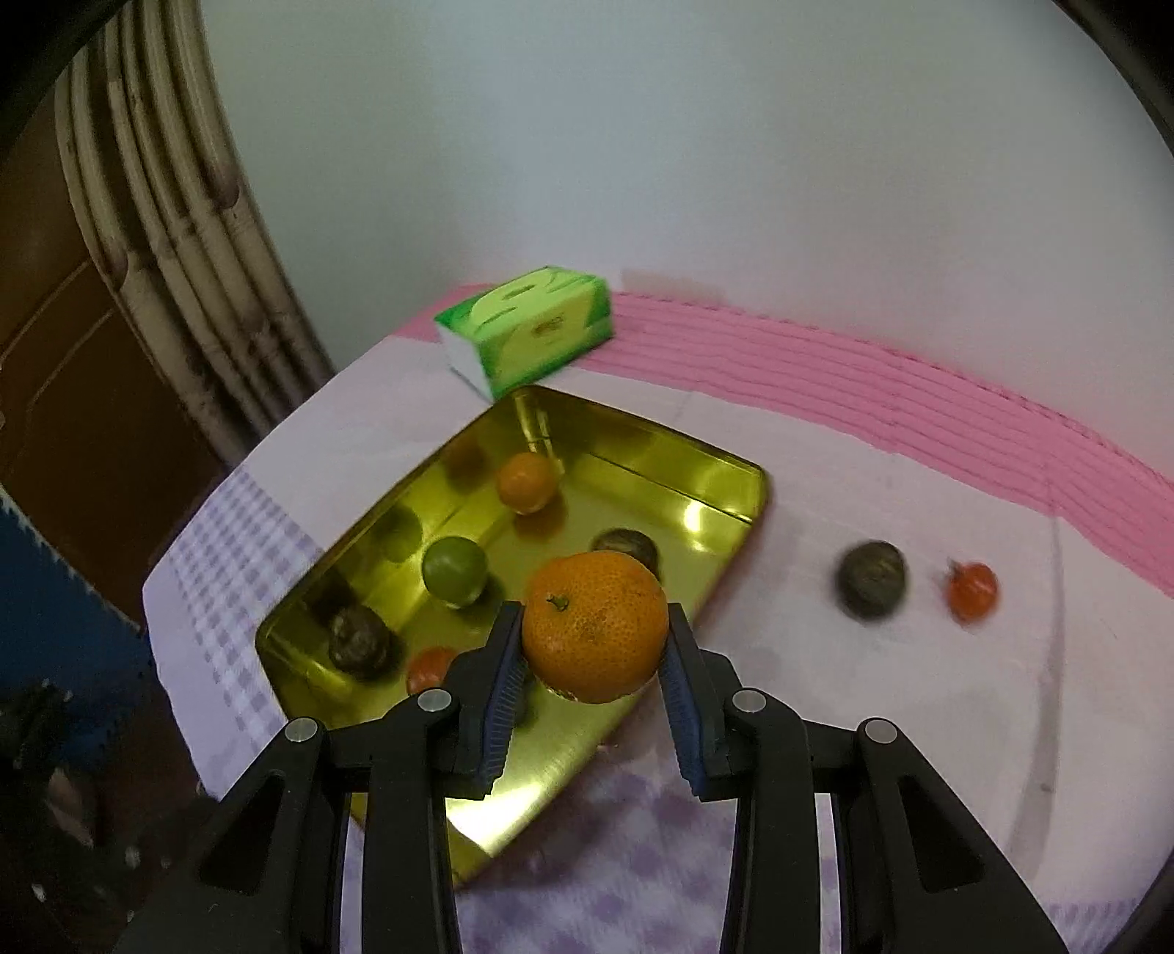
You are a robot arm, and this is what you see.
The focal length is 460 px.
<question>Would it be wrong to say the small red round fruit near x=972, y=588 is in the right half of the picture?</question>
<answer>no</answer>
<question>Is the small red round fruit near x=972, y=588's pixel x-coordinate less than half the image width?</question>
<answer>no</answer>
